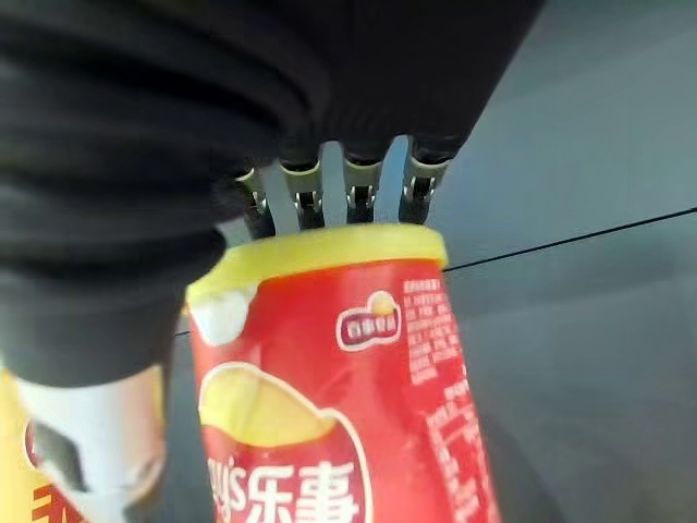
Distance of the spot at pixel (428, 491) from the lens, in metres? Estimated at 0.083 m.
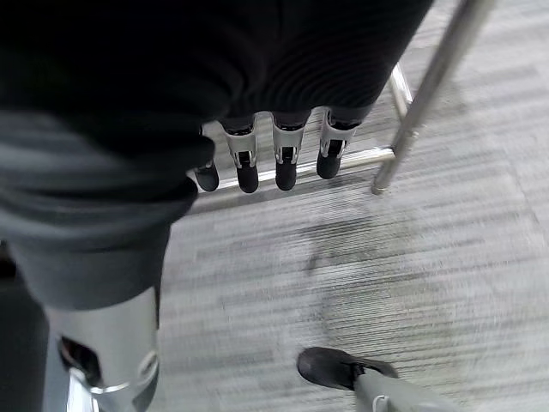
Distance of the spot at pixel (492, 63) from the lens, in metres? Estimated at 0.638 m.
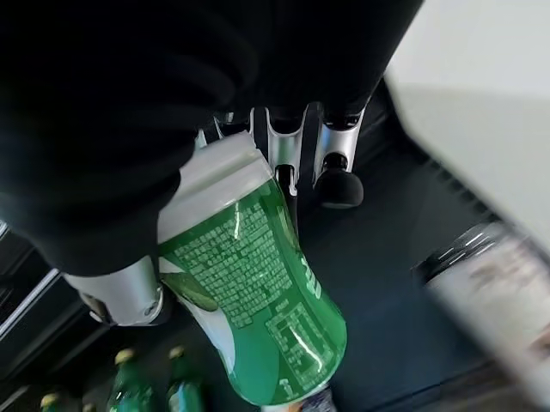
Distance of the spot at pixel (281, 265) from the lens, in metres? Estimated at 0.101 m.
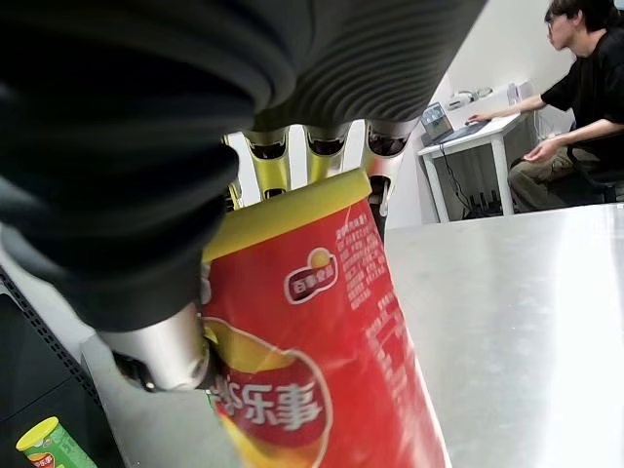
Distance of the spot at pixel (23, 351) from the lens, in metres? Estimated at 0.674 m.
